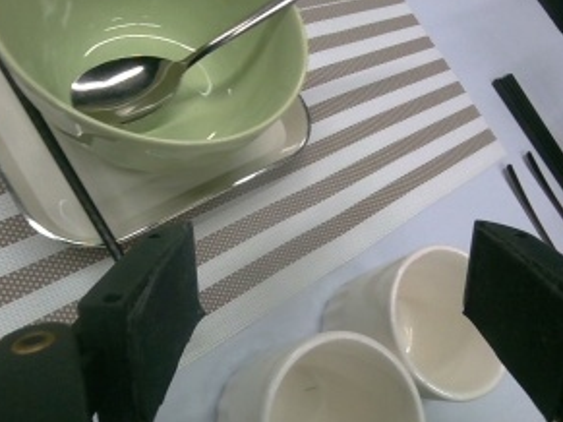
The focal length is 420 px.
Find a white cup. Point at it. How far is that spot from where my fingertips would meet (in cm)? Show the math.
Where the fingertips would meet: pixel (328, 250), depth ≈ 11.4 cm
White cup: pixel (418, 283), depth ≈ 21.1 cm
Forward = object depth − fingertip depth = 21.1 − 11.4 = 9.7 cm
Right of the fingertips ≈ 5.4 cm
Down from the fingertips ≈ 2.3 cm
Straight-line distance = √(forward² + right² + down²) = √(9.7² + 5.4² + 2.3²) = 11.3 cm
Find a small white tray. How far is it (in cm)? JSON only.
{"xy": [140, 198], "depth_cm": 20.1}
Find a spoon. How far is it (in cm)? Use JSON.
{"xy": [122, 90], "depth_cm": 18.6}
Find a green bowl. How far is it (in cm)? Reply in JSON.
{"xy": [57, 31], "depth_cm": 18.2}
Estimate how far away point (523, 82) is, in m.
0.374
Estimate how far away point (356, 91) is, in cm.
28.8
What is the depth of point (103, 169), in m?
0.199
